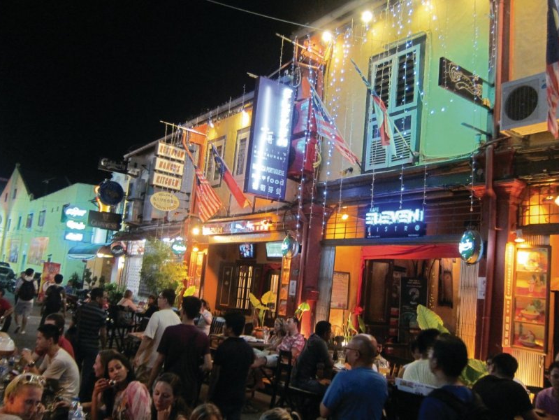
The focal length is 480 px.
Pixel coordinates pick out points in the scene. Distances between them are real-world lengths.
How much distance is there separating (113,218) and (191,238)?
8.30 m

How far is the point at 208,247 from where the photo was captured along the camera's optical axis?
63.8 ft

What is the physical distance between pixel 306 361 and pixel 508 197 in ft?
16.1

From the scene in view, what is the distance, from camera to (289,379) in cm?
801

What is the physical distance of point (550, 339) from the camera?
355 inches

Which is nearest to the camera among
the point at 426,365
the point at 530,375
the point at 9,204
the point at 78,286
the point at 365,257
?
the point at 426,365

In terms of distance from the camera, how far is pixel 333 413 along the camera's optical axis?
3926 mm

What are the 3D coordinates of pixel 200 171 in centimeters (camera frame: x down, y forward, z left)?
(-142, 1778, 295)

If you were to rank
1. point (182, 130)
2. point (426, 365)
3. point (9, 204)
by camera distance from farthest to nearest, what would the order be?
1. point (9, 204)
2. point (182, 130)
3. point (426, 365)

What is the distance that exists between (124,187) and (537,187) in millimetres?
24292

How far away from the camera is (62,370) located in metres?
5.17

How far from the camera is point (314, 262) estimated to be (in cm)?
1310

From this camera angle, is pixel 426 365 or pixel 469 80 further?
pixel 469 80

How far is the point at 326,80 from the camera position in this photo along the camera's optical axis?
1415 cm

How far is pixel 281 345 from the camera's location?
917 centimetres

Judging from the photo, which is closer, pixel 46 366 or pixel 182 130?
pixel 46 366

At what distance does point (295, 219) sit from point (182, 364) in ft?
29.0

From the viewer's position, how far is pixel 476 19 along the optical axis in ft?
33.3

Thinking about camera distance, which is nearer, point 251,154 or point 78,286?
point 251,154

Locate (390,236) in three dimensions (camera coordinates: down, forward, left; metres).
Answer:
(0.62, 11.03, -2.55)

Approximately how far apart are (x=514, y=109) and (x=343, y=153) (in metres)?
4.07

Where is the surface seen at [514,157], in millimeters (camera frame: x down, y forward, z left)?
(-943, 8757, -4256)

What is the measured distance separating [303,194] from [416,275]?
405 centimetres
